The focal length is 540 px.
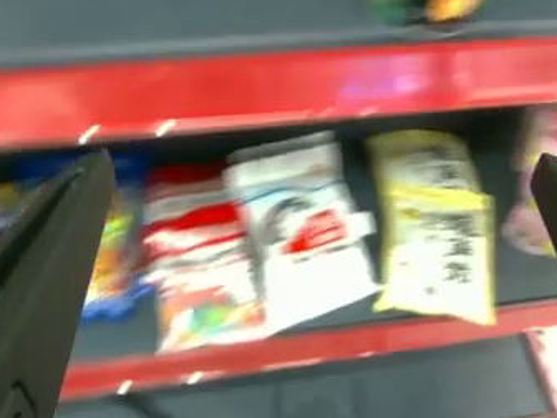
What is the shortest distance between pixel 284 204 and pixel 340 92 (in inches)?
14.63

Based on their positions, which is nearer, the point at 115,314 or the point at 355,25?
the point at 355,25

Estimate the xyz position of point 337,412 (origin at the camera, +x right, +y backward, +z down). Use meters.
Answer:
(0.107, -0.973, 0.365)

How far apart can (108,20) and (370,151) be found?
0.534 metres

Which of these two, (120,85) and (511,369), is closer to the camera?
(120,85)

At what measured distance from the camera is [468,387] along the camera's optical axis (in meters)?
1.004

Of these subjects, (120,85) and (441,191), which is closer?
(120,85)

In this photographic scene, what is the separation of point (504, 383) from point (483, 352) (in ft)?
0.216

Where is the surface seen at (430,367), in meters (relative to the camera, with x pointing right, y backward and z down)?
(0.287, -1.019, 0.299)

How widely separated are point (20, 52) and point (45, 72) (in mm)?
19

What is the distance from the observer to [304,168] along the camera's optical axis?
0.707 metres

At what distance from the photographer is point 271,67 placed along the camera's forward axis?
0.302m

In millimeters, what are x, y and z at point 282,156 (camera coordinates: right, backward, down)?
(6, -708, -67)

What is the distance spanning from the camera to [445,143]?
2.598ft

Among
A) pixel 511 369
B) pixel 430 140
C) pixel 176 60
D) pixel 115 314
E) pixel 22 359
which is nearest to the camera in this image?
pixel 22 359

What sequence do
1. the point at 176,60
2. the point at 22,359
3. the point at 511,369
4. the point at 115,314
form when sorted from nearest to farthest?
the point at 22,359 < the point at 176,60 < the point at 115,314 < the point at 511,369

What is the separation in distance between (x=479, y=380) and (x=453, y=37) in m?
0.861

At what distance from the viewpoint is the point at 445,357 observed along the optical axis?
1.031 meters

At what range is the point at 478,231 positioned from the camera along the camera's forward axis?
0.699 m

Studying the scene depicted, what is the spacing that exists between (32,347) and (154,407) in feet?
3.139

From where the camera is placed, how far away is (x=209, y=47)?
301mm

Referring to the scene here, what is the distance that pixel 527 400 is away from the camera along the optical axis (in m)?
0.995

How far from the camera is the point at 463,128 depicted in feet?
2.671
